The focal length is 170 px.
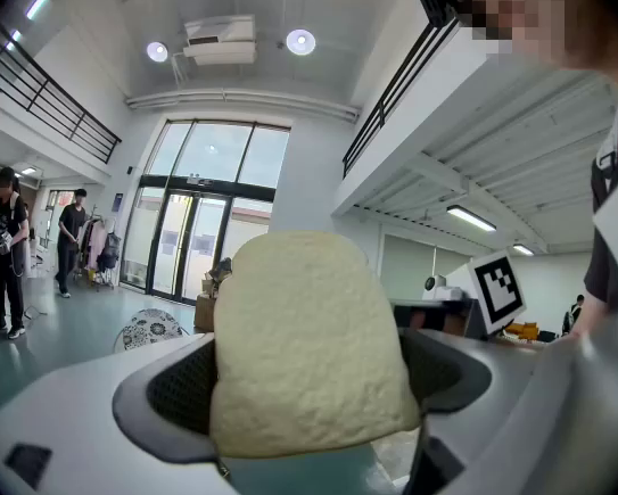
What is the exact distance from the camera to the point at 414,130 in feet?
3.330

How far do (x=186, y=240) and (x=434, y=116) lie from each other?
169.60 inches

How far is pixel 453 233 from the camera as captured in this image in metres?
3.731

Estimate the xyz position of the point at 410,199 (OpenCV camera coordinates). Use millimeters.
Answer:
(1691, -806, 2596)

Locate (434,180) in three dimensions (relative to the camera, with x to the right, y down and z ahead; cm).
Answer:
(139.6, -75.7, 161.4)

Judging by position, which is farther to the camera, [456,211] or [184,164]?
[184,164]

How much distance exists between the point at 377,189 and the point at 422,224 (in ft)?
6.664

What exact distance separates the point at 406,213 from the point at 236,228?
3.553 m

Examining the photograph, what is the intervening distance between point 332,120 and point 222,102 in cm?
276.9

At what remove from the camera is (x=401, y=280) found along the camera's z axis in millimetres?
3593

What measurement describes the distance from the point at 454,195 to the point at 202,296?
4123 millimetres

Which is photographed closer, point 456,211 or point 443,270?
point 456,211

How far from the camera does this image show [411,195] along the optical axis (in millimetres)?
2427

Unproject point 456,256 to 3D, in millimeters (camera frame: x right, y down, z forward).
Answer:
(4144, 237, 3961)

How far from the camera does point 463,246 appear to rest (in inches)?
152.62

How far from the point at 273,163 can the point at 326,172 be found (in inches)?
47.92

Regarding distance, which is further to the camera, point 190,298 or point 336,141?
point 336,141

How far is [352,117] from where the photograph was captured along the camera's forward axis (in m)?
3.408

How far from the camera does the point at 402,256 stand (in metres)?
3.652

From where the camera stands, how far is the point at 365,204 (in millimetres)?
3230

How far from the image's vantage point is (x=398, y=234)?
143.12 inches

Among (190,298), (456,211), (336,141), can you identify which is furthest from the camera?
(336,141)

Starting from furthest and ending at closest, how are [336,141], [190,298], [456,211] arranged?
1. [336,141]
2. [190,298]
3. [456,211]
